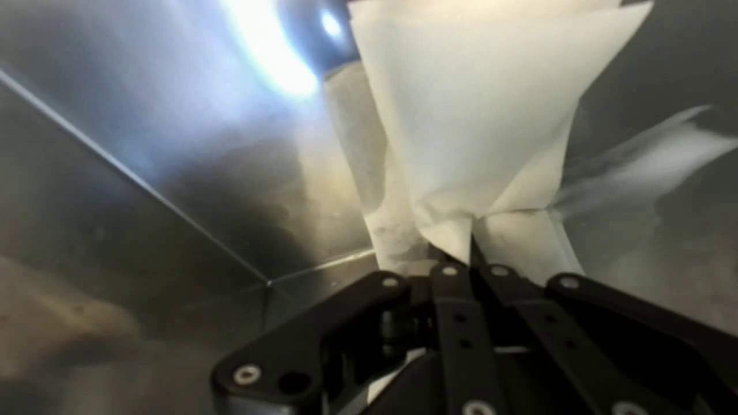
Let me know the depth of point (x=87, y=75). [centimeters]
12.4
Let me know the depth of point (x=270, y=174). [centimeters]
15.9
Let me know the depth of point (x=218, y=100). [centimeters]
13.3
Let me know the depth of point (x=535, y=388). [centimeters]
8.5
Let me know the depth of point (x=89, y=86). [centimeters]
12.7
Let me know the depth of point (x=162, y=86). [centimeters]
12.8
